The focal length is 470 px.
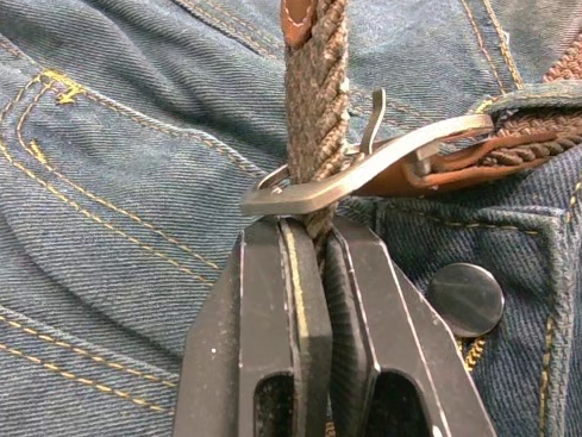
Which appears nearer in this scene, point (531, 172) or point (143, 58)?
point (531, 172)

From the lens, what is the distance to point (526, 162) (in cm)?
10.1

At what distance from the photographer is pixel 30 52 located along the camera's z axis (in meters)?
0.166

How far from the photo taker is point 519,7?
19.7 cm

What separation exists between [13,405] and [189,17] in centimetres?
15.1

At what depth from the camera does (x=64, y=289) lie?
11.5 cm

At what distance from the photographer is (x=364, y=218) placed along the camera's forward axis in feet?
0.343

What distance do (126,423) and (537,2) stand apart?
21.3 cm

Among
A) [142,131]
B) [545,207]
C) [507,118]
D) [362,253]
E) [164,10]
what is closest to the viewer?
[362,253]

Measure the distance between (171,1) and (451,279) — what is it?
0.159 m

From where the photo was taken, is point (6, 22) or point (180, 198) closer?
point (180, 198)

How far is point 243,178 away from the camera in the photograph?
13.9 centimetres

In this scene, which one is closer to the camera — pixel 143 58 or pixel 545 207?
pixel 545 207

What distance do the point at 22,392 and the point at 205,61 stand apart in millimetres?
116

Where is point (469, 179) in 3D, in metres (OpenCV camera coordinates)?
(0.035, -0.008, 0.095)

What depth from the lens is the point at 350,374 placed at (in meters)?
0.063

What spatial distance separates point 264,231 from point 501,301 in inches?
1.99

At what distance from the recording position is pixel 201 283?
0.118 meters

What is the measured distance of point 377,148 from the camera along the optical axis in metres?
0.081

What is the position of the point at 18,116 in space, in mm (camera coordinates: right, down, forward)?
(-86, -32, 145)

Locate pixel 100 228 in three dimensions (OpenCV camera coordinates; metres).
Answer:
(-0.051, 0.002, 0.123)

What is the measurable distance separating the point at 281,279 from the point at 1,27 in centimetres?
16.4

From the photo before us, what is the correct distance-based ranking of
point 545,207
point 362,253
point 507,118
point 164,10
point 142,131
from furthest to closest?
point 164,10 > point 142,131 > point 507,118 > point 545,207 > point 362,253
